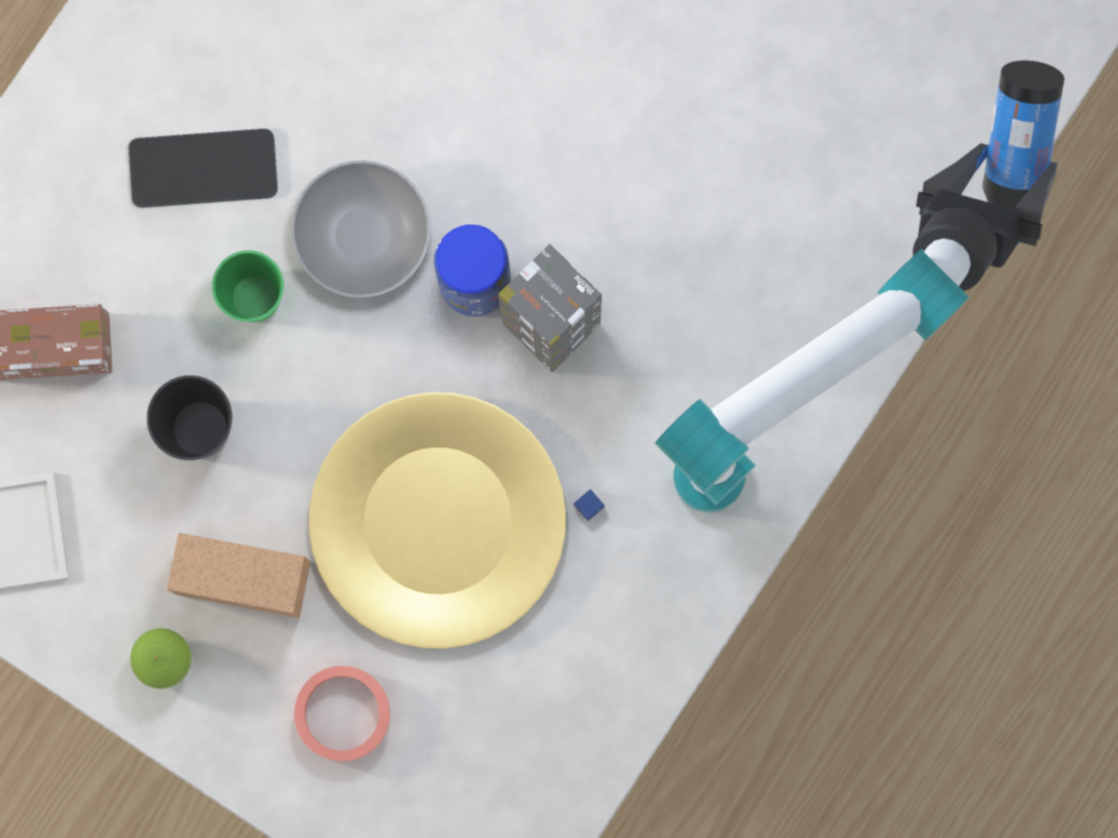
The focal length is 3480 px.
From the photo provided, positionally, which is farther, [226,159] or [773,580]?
[773,580]

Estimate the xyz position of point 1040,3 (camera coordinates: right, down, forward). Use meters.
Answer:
(0.504, -0.435, 3.643)

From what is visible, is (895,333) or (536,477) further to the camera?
(536,477)

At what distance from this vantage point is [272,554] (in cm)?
349.9

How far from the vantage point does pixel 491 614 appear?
11.680ft

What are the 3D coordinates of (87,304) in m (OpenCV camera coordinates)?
(-0.490, -0.119, 3.612)

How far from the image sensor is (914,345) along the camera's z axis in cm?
360.3

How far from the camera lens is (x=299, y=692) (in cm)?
354.2

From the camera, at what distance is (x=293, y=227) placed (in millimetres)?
3577

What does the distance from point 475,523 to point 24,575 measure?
0.467 m

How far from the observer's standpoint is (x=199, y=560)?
3498 mm

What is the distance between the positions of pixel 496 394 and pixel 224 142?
1.269ft

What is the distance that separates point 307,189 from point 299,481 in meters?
0.301

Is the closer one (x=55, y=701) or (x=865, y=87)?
(x=865, y=87)

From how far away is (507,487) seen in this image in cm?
358.3

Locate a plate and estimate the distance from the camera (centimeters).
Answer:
(437,520), 358.1 centimeters

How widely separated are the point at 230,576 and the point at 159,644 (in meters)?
0.103

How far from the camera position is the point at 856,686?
4448 mm
